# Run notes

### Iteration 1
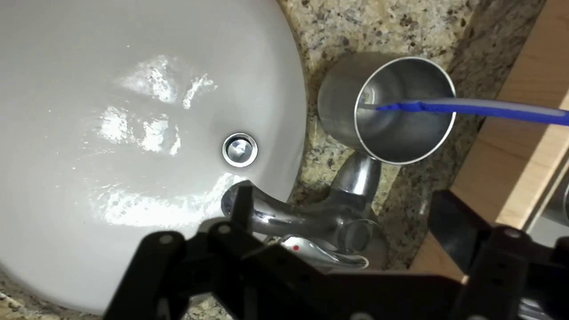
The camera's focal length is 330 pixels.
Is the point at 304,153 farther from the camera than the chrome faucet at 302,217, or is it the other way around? The point at 304,153.

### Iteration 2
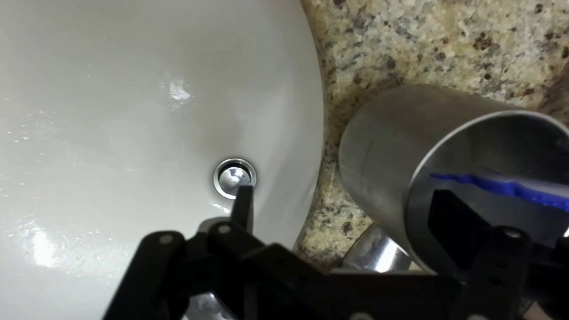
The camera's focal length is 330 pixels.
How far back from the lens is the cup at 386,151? 0.146 m from the camera.
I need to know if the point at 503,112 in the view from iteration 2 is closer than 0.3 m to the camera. Yes
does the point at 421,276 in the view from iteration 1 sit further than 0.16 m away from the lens No
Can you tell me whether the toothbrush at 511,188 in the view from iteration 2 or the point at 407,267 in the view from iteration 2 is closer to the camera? The toothbrush at 511,188 in the view from iteration 2 is nearer the lens.
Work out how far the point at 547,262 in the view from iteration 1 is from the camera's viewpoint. I'd say 0.111 m.
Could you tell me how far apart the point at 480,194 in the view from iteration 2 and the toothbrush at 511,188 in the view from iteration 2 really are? I get 0.037 m.
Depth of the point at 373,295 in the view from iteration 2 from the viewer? I'd say 0.087 m.
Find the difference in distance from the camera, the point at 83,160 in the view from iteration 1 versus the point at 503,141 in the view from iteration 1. The point at 83,160 in the view from iteration 1 is farther by 0.080 m.
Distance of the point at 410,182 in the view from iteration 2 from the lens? Maybe 0.125 m.
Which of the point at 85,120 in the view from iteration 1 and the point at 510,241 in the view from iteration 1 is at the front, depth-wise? That would be the point at 510,241 in the view from iteration 1.
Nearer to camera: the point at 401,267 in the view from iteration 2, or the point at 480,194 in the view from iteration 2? Pretty sure it's the point at 480,194 in the view from iteration 2.
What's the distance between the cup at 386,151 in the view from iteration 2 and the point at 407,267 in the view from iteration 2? The distance is about 0.150 m.
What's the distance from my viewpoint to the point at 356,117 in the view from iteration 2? Depth: 0.197 m.
